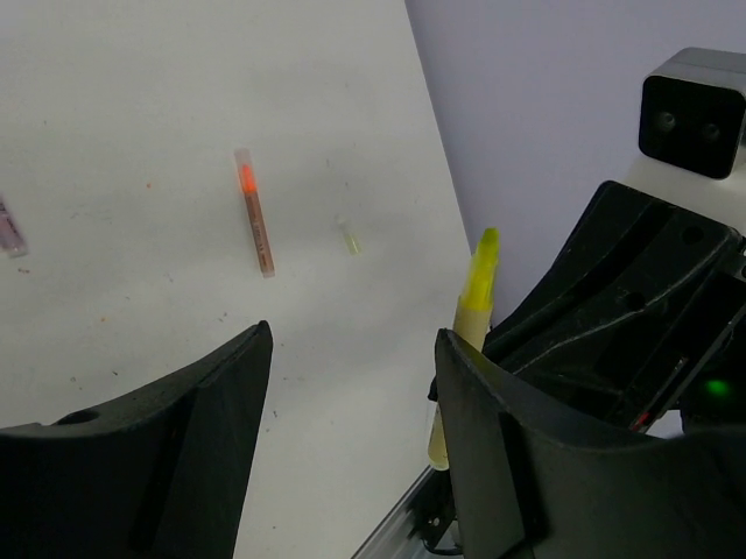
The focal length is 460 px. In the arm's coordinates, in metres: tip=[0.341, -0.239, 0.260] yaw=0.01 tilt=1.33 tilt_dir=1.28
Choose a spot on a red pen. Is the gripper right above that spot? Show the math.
Red pen: at (254, 217)
Where the gripper would land: (77, 375)
Gap right in the picture ≈ 0.116 m
Gap up in the picture ≈ 0.154 m
Picture right, in the arm's axes = (cos(yaw), sin(yaw)) = (cos(0.01), sin(0.01)) = (1.000, 0.010)
Picture up, in the arm's axes = (-sin(yaw), cos(yaw)) = (-0.010, 1.000)
Move = gap right × picture right + gap up × picture up = 0.116 × (1.000, 0.010) + 0.154 × (-0.010, 1.000) = (0.114, 0.155) m
New position = tip + move = (0.341, -0.239) + (0.114, 0.155) = (0.455, -0.084) m
Length of the move = √(0.114² + 0.155²) = 0.192 m
Lined up (within 0.02 m)? 0.192 ≥ 0.02, so no
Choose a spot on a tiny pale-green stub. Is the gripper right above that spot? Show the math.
Tiny pale-green stub: at (351, 239)
Where the gripper would land: (77, 375)
Gap right in the picture ≈ 0.255 m
Gap up in the picture ≈ 0.179 m
Picture right, in the arm's axes = (cos(yaw), sin(yaw)) = (cos(0.01), sin(0.01)) = (1.000, 0.010)
Picture up, in the arm's axes = (-sin(yaw), cos(yaw)) = (-0.010, 1.000)
Move = gap right × picture right + gap up × picture up = 0.255 × (1.000, 0.010) + 0.179 × (-0.010, 1.000) = (0.253, 0.182) m
New position = tip + move = (0.341, -0.239) + (0.253, 0.182) = (0.594, -0.057) m
Length of the move = √(0.253² + 0.182²) = 0.312 m
Lined up (within 0.02 m)? 0.312 ≥ 0.02, so no
